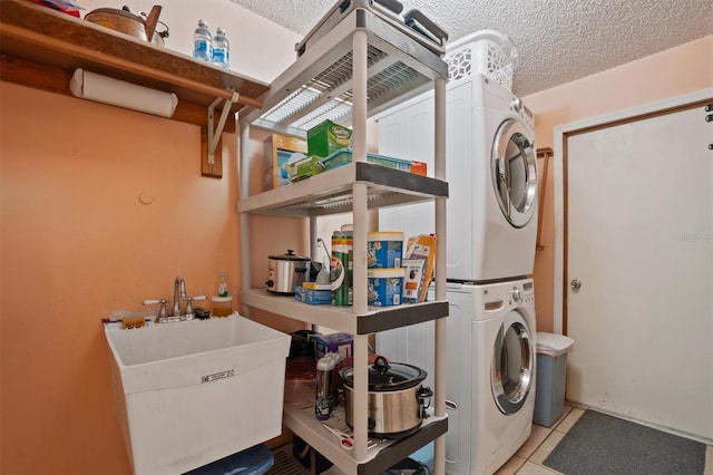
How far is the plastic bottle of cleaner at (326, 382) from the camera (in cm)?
122.7
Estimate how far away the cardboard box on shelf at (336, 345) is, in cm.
147.1
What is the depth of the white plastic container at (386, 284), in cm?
111.1
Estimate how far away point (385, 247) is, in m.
1.136
